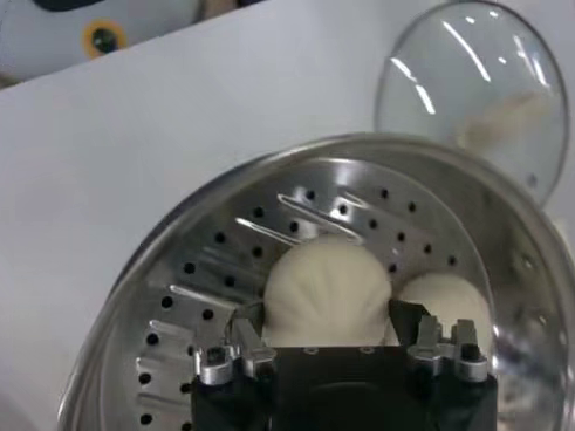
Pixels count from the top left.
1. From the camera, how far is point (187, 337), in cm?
23.5
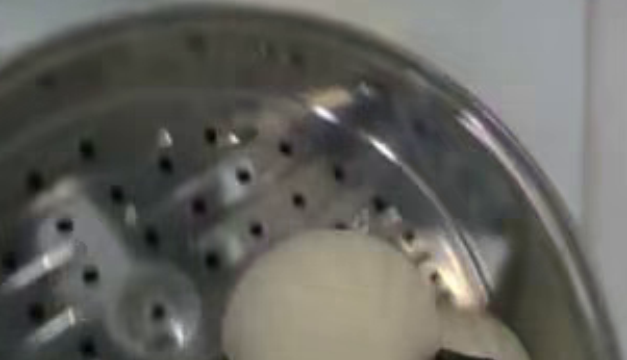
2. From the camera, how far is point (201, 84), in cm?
30.5
